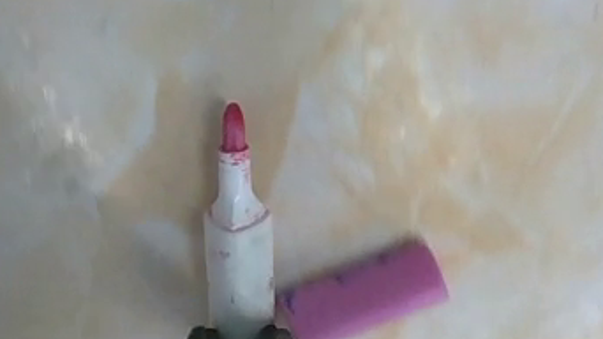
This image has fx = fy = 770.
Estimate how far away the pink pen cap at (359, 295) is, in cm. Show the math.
Physical size: about 1.3 cm
Opposite edges: (348, 265), (372, 328)
Apparent size = sqrt((372 - 348)^2 + (328 - 265)^2) = 67 px
Distance from the camera = focal length * physical size / apparent size = 770 * 1.3 / 67 = 14.9 cm
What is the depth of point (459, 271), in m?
0.15
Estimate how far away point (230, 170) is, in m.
0.13
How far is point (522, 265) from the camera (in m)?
0.15
